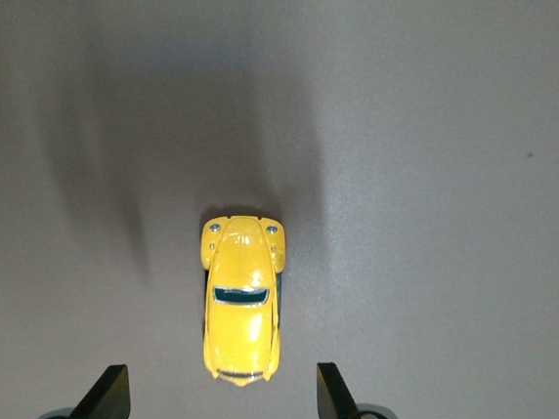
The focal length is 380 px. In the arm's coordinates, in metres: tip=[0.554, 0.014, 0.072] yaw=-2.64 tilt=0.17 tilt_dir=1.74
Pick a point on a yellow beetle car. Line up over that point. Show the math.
Yellow beetle car: pixel (242, 248)
Spot straight below the gripper: (230, 332)
Gap right in the picture ≈ 0.007 m
Gap up in the picture ≈ 0.043 m
Picture right, in the arm's axes = (cos(yaw), sin(yaw)) = (cos(-2.64), sin(-2.64)) = (-0.877, -0.481)
Picture up, in the arm's axes = (-sin(yaw), cos(yaw)) = (0.481, -0.877)
Move = gap right × picture right + gap up × picture up = 0.007 × (-0.877, -0.481) + 0.043 × (0.481, -0.877) = (0.015, -0.041) m
Target = tip + move = (0.554, 0.014) + (0.015, -0.041) = (0.569, -0.027) m
Distance to move = √(0.015² + (-0.041)²) = 0.044 m
Lined up before moving (within 0.02 m)? 0.044 ≥ 0.02, so no
